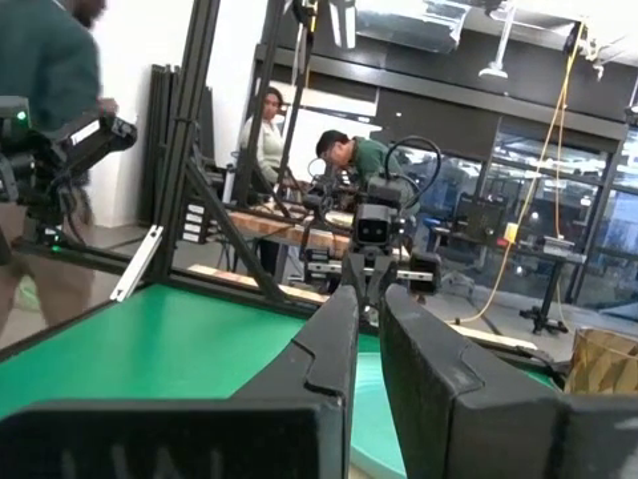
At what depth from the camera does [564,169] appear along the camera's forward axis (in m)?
4.243

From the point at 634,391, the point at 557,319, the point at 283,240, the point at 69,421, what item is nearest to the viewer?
the point at 69,421

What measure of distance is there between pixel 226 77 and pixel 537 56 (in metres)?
2.958

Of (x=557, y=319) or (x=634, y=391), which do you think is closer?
(x=634, y=391)

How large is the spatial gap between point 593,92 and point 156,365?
486.0 centimetres

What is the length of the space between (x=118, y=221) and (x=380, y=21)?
9.937 ft

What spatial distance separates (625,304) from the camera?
176.62 inches

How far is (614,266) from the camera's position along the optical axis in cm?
444.0

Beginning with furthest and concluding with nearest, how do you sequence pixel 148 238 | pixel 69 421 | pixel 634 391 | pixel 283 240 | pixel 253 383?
pixel 283 240 → pixel 148 238 → pixel 634 391 → pixel 253 383 → pixel 69 421

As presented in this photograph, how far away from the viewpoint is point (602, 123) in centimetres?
412.8

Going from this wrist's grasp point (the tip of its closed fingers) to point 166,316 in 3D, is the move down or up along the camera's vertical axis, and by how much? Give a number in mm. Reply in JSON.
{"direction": "down", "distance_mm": 95}

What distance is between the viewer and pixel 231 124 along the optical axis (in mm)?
3895

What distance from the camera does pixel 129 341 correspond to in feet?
1.804

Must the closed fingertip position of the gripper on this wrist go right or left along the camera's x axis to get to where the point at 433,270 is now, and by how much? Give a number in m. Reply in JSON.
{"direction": "right", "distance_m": 0.144}

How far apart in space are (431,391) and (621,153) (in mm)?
5280

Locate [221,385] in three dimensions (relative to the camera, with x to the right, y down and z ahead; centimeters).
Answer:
(-10.9, 16.3, 49.0)

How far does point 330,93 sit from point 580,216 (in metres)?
2.833

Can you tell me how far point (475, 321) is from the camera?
3.575 meters

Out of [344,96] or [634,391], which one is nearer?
[634,391]

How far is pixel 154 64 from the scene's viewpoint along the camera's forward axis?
378.5 cm

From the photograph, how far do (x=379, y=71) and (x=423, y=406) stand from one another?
14.875ft

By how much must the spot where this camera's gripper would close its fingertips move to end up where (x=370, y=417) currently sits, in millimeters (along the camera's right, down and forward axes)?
(41, 175, 360)

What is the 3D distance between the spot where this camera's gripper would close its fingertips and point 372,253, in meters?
0.468

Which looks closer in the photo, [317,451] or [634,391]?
[317,451]

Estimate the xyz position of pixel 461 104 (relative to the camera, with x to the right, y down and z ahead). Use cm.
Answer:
(141.2, -133.2, 420.1)

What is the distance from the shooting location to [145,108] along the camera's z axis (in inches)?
151.09

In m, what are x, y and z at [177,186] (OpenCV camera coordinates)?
(-0.242, -0.090, 0.751)
